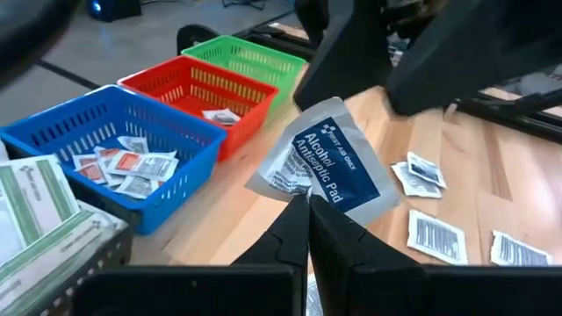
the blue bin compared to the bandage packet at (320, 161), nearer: The bandage packet.
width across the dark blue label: 1.7 centimeters.
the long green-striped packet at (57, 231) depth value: 18.2 centimeters.
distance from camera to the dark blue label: 9.9 centimeters.
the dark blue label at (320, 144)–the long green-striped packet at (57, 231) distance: 18.6 centimeters.
